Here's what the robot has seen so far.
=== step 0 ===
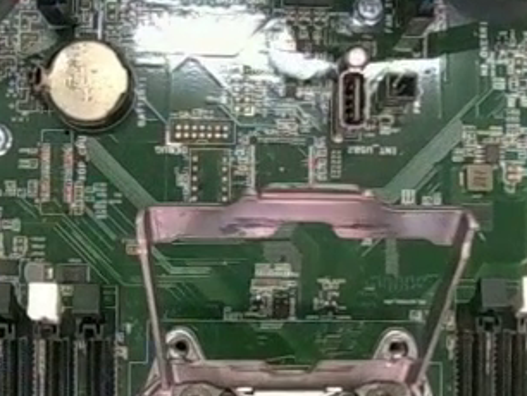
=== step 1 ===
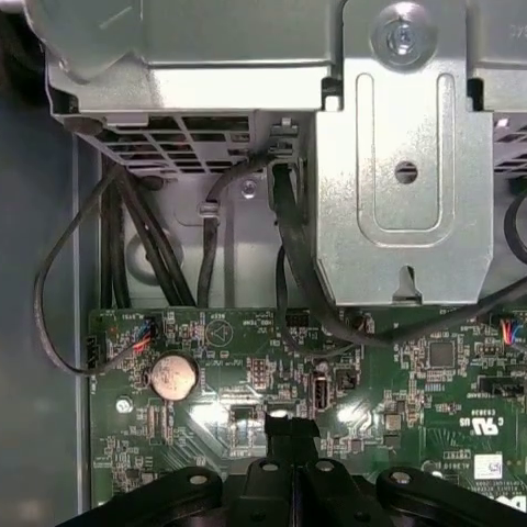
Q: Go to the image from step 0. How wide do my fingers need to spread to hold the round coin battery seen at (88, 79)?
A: about 0.024 m
